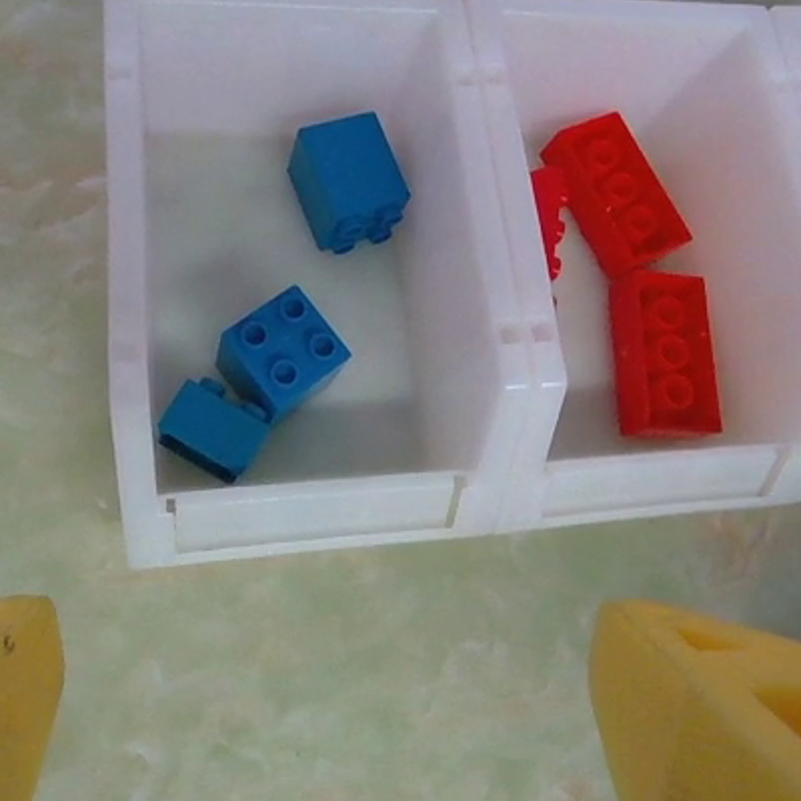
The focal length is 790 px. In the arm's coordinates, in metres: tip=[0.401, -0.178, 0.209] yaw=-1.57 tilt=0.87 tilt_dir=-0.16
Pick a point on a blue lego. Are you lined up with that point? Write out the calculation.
Blue lego: pixel (345, 173)
Where the gripper would land if lowered straight down: (222, 610)
Error right in the image ~ 0.034 m
Error up in the image ~ 0.153 m
Image right, in the arm's axes = (cos(yaw), sin(yaw)) = (cos(-1.57), sin(-1.57)) = (0.001, -1.000)
Image up, in the arm's axes = (-sin(yaw), cos(yaw)) = (1.000, 0.001)
Move = error right * image right + error up * image up = 0.034 * (0.001, -1.000) + 0.153 * (1.000, 0.001) = (0.153, -0.034) m
Target = tip + move = (0.401, -0.178) + (0.153, -0.034) = (0.554, -0.212) m
Distance to move = sqrt(0.153**2 + (-0.034)**2) = 0.157 m
Lined up (within 0.02 m)? 0.157 >= 0.02, so no
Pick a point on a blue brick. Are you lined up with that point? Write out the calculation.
Blue brick: pixel (217, 433)
Where the gripper would land if lowered straight down: (222, 610)
Error right in the image ~ -0.007 m
Error up in the image ~ 0.054 m
Image right, in the arm's axes = (cos(yaw), sin(yaw)) = (cos(-1.57), sin(-1.57)) = (0.001, -1.000)
Image up, in the arm's axes = (-sin(yaw), cos(yaw)) = (1.000, 0.001)
Move = error right * image right + error up * image up = -0.007 * (0.001, -1.000) + 0.054 * (1.000, 0.001) = (0.054, 0.007) m
Target = tip + move = (0.401, -0.178) + (0.054, 0.007) = (0.455, -0.171) m
Distance to move = sqrt(0.054**2 + 0.007**2) = 0.054 m
Lined up (within 0.02 m)? 0.054 >= 0.02, so no
